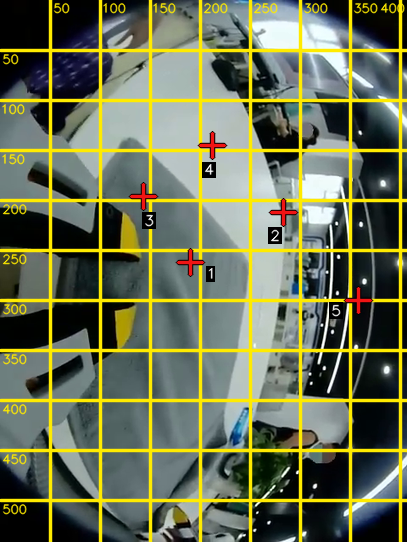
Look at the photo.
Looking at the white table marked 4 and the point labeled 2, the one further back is the point labeled 2.
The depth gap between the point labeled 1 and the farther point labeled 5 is 3408 mm.
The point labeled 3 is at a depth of 124 mm.
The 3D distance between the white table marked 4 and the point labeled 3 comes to 163 mm.
